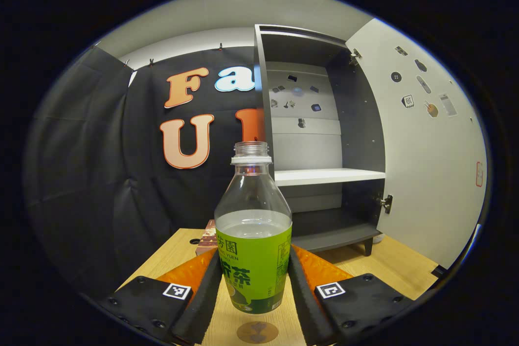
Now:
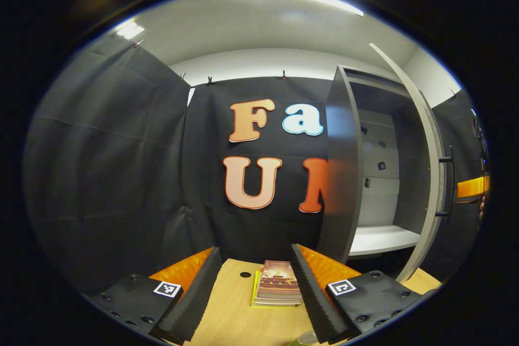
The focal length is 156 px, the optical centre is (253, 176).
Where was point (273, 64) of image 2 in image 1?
[212, 41]
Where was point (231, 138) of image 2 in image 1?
[166, 105]
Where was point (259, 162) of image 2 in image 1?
[193, 120]
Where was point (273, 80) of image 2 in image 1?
[209, 52]
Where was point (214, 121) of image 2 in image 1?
[153, 94]
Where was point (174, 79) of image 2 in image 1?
[119, 66]
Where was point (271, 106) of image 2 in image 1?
[205, 72]
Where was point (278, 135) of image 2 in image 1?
[211, 95]
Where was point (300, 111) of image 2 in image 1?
[232, 72]
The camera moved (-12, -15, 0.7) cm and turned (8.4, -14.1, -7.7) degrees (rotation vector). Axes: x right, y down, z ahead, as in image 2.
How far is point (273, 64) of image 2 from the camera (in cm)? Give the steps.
Match in image 1: (212, 41)
Lens distortion: too large to triangulate
Estimated depth ≈ 94.8 cm
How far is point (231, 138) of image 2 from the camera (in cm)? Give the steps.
Match in image 1: (166, 105)
Lens distortion: too large to triangulate
Estimated depth ≈ 84.7 cm
